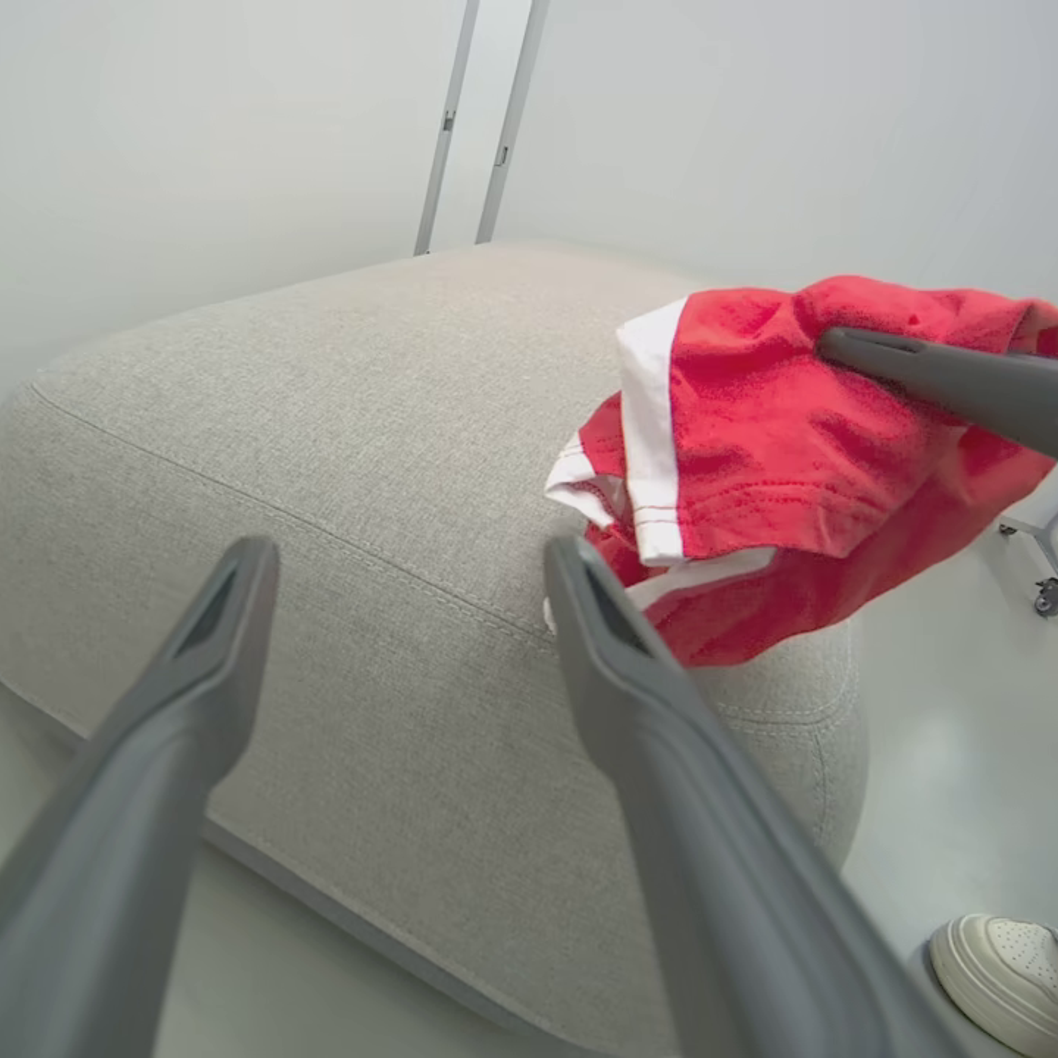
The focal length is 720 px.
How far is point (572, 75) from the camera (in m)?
1.295
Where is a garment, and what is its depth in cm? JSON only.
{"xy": [776, 441], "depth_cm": 20.1}
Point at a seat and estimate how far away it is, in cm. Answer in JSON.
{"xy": [318, 410], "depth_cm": 42.6}
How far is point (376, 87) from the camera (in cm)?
113.3
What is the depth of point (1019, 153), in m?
1.057
